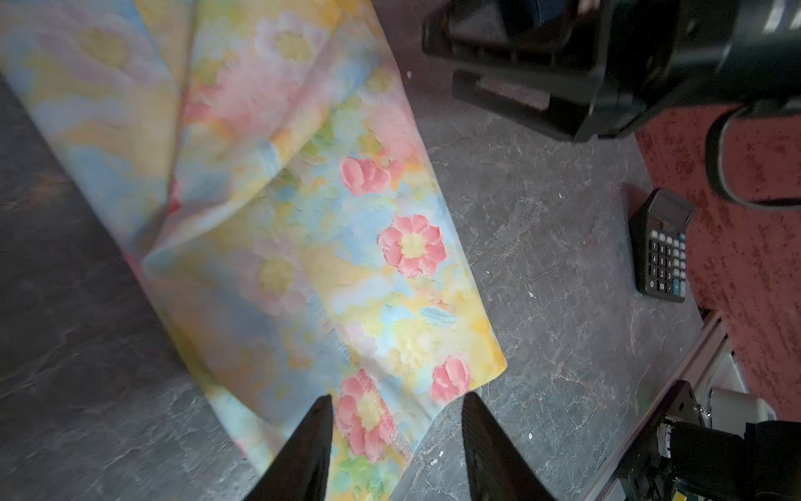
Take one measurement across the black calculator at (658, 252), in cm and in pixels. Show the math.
True size ≈ 14.5 cm
Endpoints: (654, 297), (664, 189)
Size in the image = √((664 - 654)² + (297 - 189)²) = 108 px
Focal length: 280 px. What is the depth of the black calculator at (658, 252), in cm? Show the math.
Distance = focal length · true size / size in the image = 280 · 14.5 / 108 = 37.6 cm
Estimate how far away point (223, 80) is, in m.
0.174
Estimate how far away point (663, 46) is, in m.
0.099
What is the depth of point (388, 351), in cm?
20.3
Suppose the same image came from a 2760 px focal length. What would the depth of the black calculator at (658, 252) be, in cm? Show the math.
Distance = focal length · true size / size in the image = 2760 · 14.5 / 108 = 370.6 cm
